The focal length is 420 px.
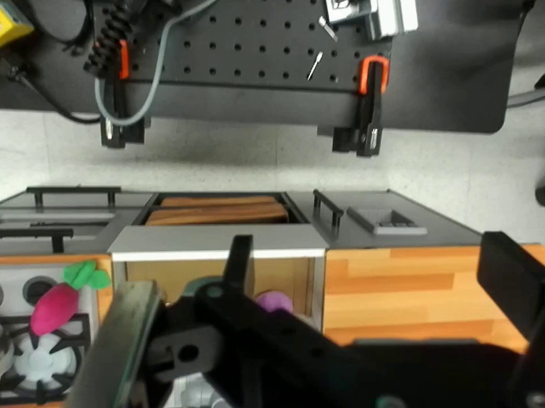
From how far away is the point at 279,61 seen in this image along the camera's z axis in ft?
1.524

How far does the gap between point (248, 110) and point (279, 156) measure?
29.13 inches

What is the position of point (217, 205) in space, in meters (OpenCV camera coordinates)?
(-0.139, 0.004, 1.070)

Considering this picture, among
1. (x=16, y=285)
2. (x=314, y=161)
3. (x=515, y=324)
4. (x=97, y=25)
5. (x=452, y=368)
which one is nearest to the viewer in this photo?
(x=452, y=368)

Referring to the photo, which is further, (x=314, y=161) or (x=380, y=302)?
(x=314, y=161)

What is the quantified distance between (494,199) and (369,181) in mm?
404

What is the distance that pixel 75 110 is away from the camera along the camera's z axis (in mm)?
466

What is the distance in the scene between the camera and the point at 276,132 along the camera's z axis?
1.203 meters

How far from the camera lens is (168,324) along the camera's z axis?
11.2 centimetres

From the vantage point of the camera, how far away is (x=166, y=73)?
1.500 feet

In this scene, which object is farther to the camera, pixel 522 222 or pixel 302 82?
pixel 522 222

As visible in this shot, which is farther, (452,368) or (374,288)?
(374,288)

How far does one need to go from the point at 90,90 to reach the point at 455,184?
1086 millimetres

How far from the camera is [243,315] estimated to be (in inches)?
4.01

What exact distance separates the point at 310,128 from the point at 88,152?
24.63 inches

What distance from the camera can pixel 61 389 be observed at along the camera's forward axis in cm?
63.2

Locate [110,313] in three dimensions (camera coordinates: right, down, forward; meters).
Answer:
(-0.040, 0.027, 0.106)

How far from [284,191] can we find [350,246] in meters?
0.561

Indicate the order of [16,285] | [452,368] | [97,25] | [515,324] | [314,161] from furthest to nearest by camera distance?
[314,161], [16,285], [97,25], [515,324], [452,368]

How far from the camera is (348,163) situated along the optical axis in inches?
48.22

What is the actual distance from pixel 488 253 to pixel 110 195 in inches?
39.69

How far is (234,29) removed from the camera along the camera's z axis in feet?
1.492

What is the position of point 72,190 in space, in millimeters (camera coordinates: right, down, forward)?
(-488, -33, 1050)
